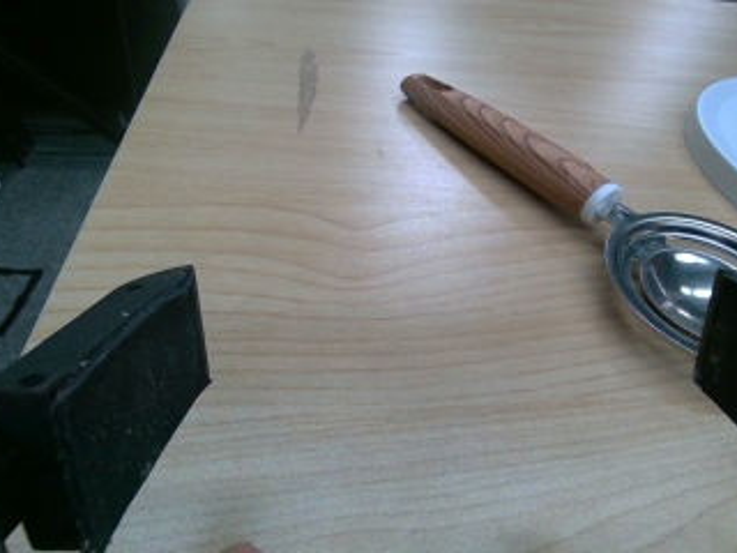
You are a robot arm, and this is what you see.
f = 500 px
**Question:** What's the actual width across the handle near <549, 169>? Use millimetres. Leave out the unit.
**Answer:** 18

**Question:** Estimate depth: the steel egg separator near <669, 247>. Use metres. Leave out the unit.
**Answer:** 0.177

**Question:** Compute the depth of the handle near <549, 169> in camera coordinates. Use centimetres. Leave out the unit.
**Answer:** 19.4

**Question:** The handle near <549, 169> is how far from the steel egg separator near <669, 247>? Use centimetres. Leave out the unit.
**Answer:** 5.2

